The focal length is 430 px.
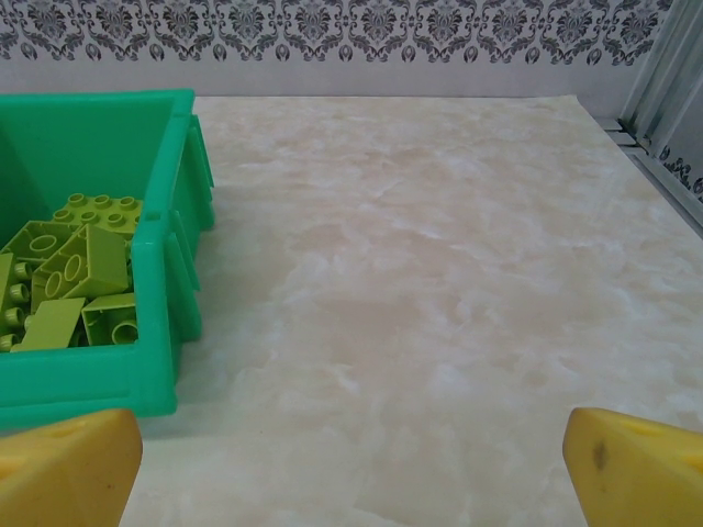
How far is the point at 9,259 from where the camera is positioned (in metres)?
0.211

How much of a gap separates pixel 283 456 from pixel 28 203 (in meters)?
0.221

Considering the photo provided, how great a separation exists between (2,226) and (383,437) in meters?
0.233

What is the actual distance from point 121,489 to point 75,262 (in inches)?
6.20

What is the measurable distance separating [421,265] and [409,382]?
0.082m

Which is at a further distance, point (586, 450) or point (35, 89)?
point (35, 89)

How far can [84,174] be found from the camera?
0.875 ft

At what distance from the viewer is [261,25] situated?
39.0 centimetres

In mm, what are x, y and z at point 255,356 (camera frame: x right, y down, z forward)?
(-48, 44, 216)

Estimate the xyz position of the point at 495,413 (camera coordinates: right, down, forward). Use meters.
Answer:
(0.066, 0.066, 0.196)

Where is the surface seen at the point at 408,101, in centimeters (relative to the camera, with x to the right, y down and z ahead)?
(5.6, -16.6, 42.8)

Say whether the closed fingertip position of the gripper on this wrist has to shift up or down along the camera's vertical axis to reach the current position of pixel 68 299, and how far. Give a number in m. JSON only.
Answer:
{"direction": "up", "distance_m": 0.021}

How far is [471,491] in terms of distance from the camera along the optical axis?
171 millimetres

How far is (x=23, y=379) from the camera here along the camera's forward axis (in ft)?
0.523

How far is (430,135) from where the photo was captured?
1.247 feet

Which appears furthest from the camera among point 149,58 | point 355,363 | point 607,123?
point 607,123

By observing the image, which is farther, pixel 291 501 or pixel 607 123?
pixel 607 123

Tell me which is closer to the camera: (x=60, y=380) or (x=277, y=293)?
(x=60, y=380)

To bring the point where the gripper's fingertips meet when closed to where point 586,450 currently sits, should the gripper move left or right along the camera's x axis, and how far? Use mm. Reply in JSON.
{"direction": "right", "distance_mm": 47}

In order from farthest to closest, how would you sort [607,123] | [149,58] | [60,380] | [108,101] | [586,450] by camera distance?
[607,123] > [149,58] > [108,101] > [60,380] > [586,450]

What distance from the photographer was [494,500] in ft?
0.554

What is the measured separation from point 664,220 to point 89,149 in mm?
381

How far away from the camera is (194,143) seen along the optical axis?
23.9 cm

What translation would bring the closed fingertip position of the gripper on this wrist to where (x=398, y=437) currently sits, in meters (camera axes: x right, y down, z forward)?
(0.020, 0.038, 0.094)

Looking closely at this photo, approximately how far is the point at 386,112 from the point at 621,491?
385mm

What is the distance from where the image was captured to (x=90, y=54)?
0.404 metres

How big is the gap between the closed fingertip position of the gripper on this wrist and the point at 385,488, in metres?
0.095
